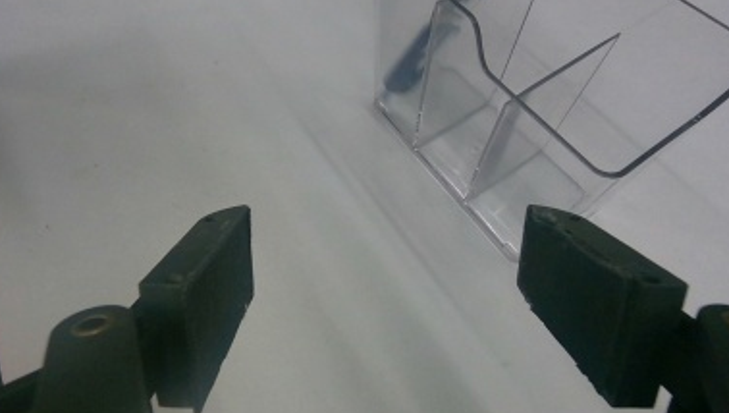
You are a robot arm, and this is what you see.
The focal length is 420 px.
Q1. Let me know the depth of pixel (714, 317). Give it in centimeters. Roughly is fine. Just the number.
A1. 7

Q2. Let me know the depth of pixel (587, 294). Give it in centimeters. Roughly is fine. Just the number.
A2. 8

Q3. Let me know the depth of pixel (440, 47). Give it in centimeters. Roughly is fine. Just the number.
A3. 16

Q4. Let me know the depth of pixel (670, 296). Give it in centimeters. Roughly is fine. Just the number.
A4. 7

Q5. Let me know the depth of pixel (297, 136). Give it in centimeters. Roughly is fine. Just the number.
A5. 24

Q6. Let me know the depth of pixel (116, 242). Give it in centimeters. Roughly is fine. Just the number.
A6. 22

